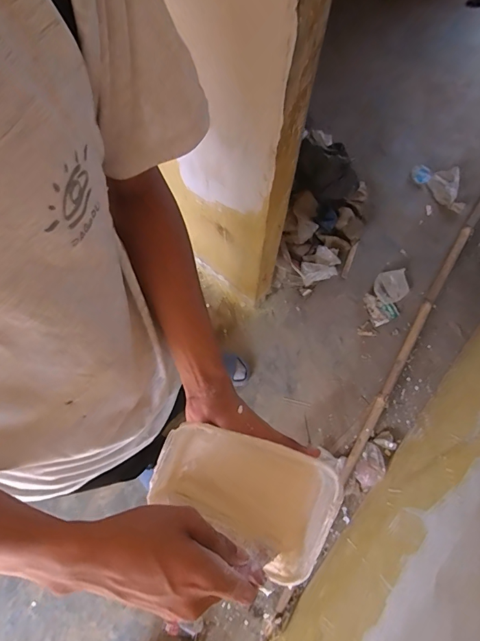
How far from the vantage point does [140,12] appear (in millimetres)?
250

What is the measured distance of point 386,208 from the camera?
163.8 centimetres

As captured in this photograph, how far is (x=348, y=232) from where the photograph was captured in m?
1.535

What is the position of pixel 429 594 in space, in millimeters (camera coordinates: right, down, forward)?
(365, 527, 752)

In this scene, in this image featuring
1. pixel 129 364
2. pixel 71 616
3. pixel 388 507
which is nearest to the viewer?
pixel 129 364

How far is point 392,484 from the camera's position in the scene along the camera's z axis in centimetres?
118.9

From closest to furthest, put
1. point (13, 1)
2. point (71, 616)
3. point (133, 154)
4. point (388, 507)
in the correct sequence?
1. point (13, 1)
2. point (133, 154)
3. point (388, 507)
4. point (71, 616)

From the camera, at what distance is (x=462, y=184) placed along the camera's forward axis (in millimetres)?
1649

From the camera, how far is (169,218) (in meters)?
0.428

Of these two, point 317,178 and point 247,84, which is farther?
point 317,178

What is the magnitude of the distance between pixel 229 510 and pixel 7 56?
0.399 m

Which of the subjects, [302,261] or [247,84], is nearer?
[247,84]

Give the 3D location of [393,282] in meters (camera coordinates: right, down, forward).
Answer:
(0.607, -0.151, 1.548)

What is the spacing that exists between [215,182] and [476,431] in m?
0.895

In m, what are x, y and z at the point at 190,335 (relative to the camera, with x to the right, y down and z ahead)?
(-0.055, 0.016, 0.436)

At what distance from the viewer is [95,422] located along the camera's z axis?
40.0 cm

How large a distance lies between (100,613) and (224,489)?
1.234 m

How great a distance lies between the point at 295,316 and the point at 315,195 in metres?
0.469

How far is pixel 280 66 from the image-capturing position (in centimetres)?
56.1

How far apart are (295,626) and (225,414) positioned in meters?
1.081

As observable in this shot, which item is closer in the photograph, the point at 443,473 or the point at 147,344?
the point at 147,344

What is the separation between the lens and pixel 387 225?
1631 mm

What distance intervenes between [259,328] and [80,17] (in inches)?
52.71
